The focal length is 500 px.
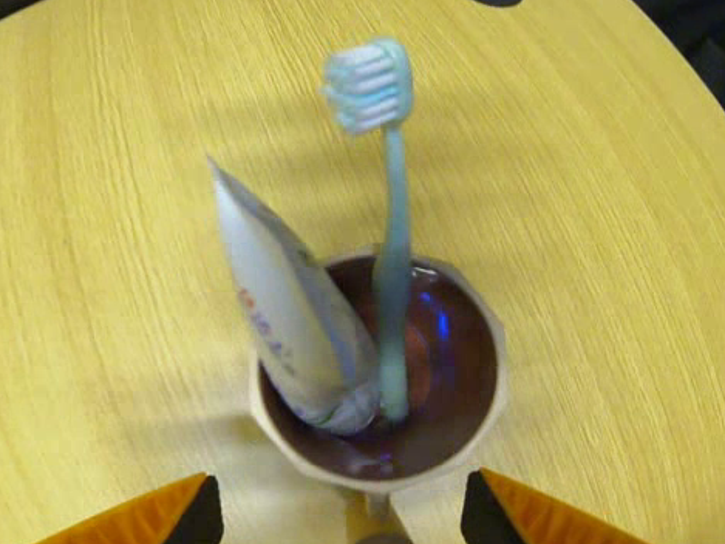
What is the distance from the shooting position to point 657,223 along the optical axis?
29.7 cm

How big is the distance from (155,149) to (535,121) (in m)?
0.254

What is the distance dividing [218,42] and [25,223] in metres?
0.197

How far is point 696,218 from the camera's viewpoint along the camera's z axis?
0.300 meters

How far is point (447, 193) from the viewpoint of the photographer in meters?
0.293

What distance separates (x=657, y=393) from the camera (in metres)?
0.262

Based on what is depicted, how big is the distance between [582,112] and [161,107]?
294 millimetres

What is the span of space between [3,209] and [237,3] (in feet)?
0.790

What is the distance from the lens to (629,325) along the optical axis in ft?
0.900

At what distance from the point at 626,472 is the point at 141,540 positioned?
0.880ft

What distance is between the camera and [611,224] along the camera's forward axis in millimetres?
294

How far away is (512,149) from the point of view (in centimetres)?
30.4

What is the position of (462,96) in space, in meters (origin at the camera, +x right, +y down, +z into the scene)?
(0.068, -0.135, 0.312)

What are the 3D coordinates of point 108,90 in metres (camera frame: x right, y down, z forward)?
(-0.180, -0.150, 0.300)

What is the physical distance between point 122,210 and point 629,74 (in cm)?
39.3

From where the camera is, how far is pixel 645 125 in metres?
0.318

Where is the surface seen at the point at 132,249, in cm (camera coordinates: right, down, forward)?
(-13.8, -1.6, 27.5)

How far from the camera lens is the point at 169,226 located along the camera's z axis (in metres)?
0.280
